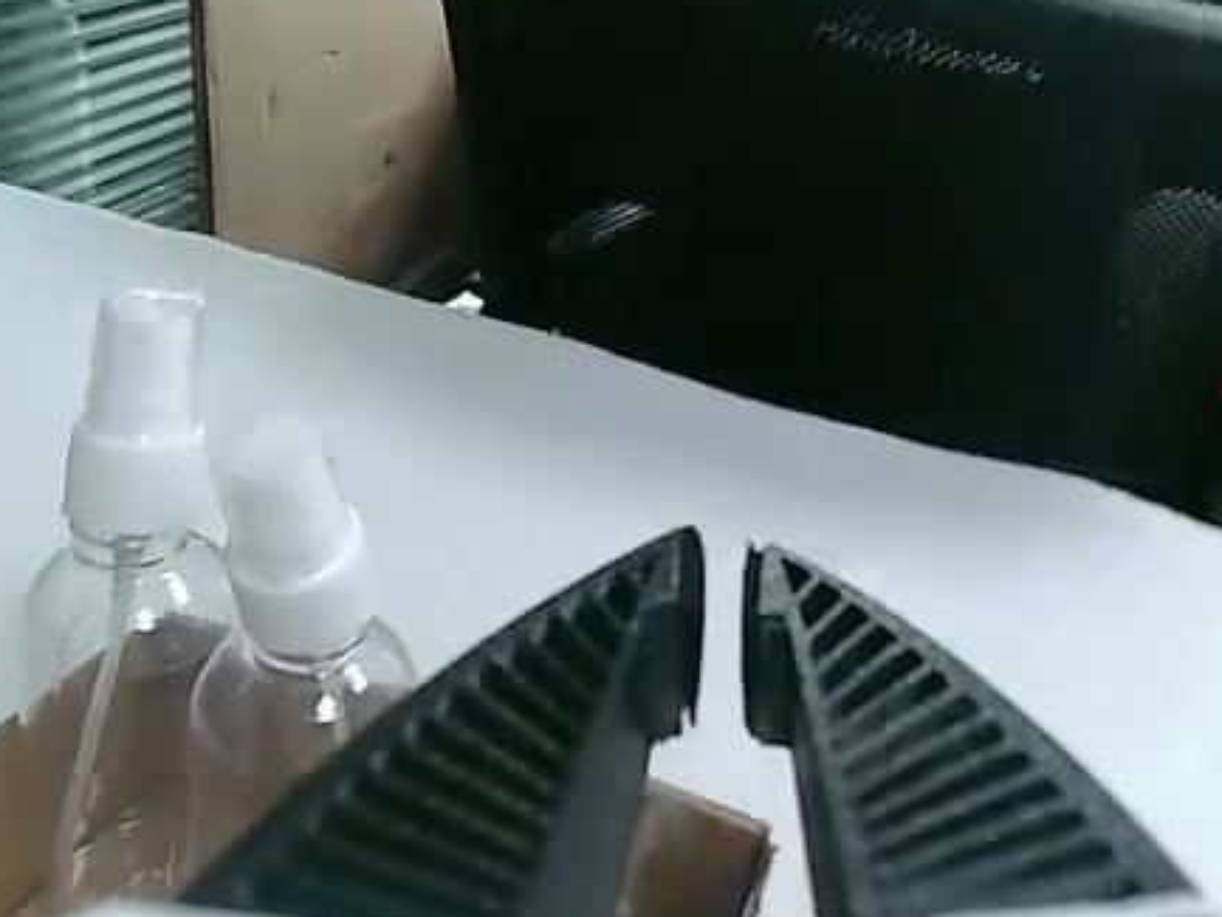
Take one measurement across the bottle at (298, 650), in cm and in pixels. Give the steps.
True span ≈ 3.2 cm
Endpoints: (226, 640), (410, 667)
Span in pixels = √((410 − 226)² + (667 − 640)²) = 186 px
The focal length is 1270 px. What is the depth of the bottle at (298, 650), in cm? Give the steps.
Depth = focal length × true span / span in pixels = 1270 × 3.2 / 186 = 21.8 cm
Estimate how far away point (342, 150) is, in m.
1.30
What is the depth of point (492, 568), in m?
0.40
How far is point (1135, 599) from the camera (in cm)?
44.5
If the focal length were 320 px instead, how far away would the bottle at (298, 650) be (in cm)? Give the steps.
Depth = focal length × true span / span in pixels = 320 × 3.2 / 186 = 5.5 cm
